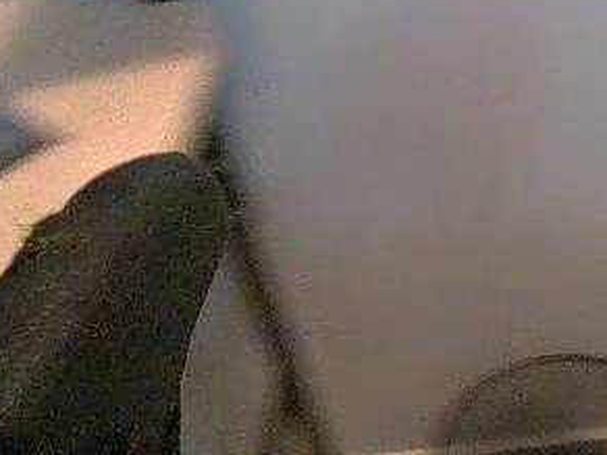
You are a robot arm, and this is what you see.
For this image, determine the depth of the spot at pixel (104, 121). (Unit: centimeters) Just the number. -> 44.4
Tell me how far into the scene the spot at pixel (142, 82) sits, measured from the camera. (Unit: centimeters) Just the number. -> 46.5
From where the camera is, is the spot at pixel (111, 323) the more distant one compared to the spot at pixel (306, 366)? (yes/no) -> no
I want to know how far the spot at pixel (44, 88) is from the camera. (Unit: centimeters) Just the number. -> 48.0
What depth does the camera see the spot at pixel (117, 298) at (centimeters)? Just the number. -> 7.4
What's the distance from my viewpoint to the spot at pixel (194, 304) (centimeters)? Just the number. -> 9.5
